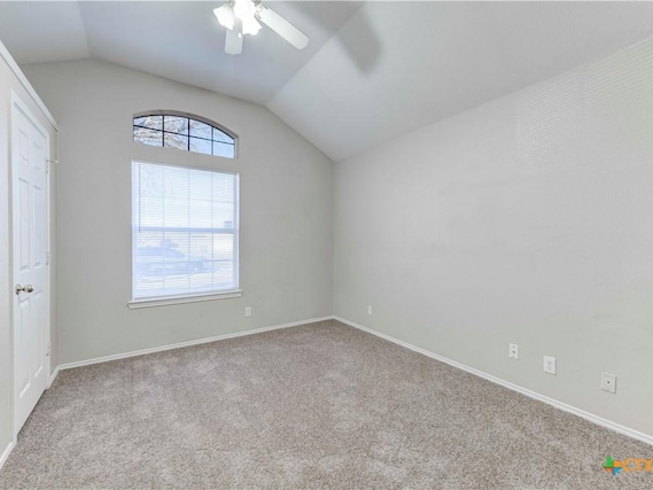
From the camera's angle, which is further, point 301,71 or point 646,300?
point 301,71

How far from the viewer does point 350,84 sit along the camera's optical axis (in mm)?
3111

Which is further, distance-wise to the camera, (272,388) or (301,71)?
(301,71)

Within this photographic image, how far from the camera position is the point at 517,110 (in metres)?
2.46

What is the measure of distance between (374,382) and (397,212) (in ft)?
6.05

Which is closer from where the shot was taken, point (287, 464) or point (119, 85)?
point (287, 464)

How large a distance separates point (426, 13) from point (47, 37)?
2.82 metres

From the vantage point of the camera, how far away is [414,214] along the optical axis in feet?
11.2

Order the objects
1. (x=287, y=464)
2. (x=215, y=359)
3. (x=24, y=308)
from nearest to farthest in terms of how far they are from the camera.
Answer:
(x=287, y=464) → (x=24, y=308) → (x=215, y=359)

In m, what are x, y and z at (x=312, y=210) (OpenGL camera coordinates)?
(-0.19, 0.48, -4.45)

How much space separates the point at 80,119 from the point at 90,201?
74 centimetres

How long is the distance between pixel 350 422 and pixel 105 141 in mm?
3271

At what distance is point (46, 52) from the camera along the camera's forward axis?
265cm

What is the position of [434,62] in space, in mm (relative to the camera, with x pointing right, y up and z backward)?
(863, 1454, -2524)

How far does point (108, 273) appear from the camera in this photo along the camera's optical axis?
3129 mm

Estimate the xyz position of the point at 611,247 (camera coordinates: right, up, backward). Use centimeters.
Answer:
(180, -1, -197)

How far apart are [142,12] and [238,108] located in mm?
1462

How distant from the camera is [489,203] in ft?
8.81

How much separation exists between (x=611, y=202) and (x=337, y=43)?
2.34 meters

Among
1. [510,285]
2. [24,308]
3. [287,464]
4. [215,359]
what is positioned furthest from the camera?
[215,359]

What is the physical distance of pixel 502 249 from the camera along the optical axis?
2589mm

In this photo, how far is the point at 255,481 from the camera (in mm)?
1576

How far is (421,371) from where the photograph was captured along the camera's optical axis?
112 inches
